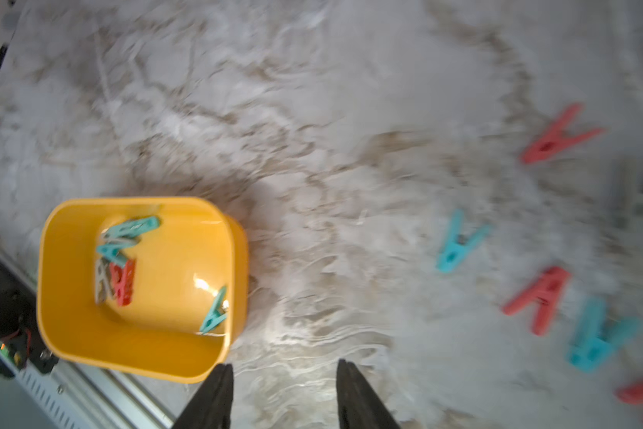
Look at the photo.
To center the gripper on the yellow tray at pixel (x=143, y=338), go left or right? left
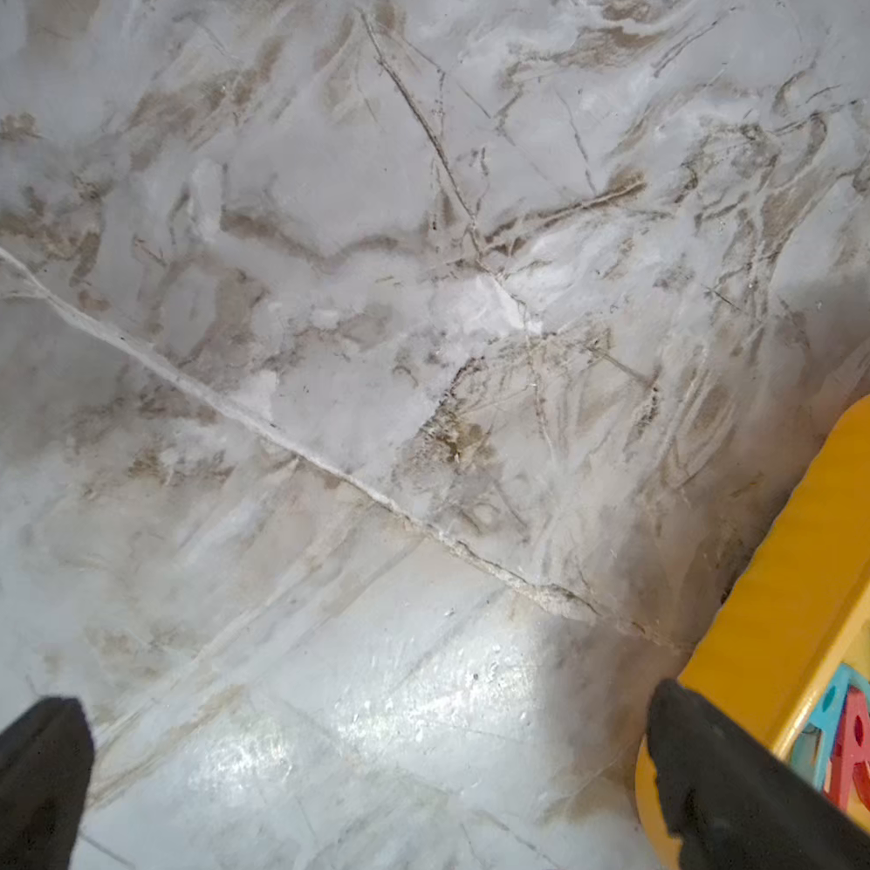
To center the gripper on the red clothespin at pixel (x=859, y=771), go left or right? right
